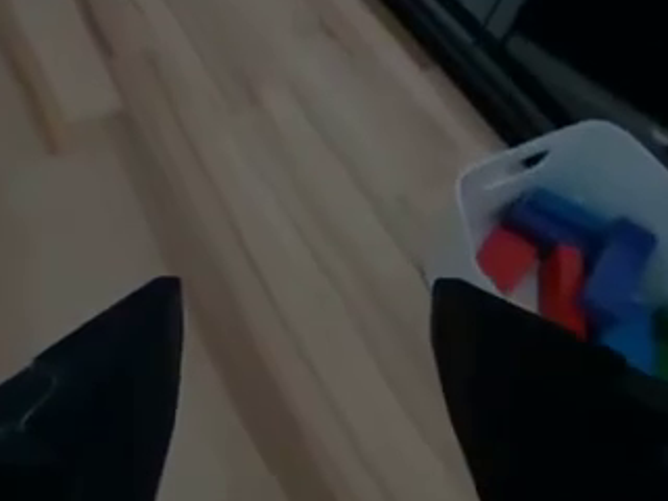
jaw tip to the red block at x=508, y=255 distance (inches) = 14
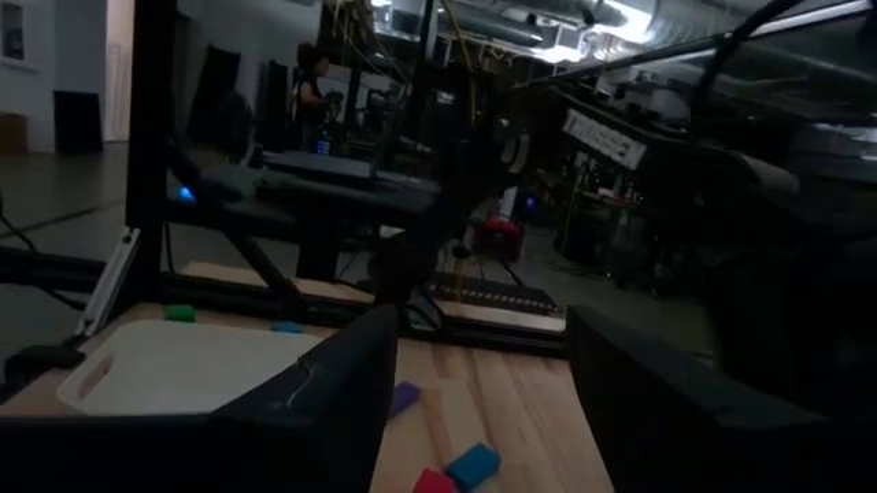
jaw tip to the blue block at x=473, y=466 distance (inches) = 15
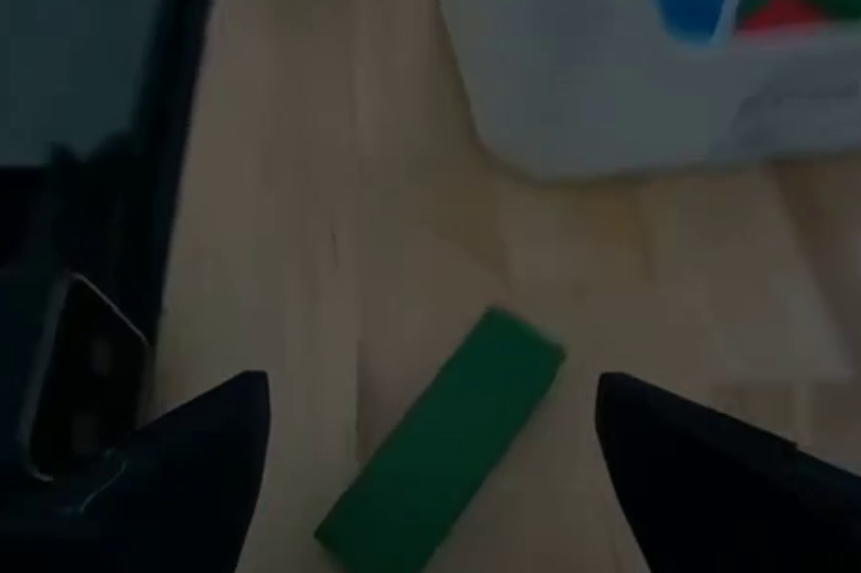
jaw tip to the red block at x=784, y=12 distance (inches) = 7
